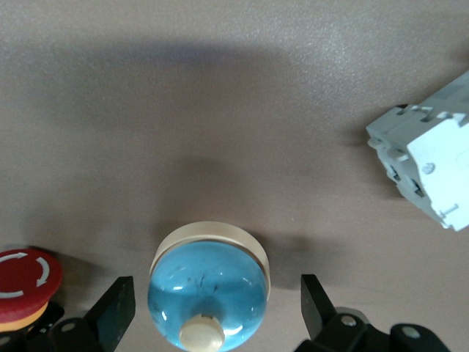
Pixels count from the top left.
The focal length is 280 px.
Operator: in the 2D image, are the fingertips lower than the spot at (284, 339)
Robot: No
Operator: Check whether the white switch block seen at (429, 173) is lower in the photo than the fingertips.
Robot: No
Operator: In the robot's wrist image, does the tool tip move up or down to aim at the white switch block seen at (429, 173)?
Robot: Up
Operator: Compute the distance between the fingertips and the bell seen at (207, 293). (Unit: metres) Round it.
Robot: Approx. 0.04 m
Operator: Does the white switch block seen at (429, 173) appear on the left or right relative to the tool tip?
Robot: Right
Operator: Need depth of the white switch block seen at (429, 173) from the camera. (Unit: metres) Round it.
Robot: Approx. 0.10 m
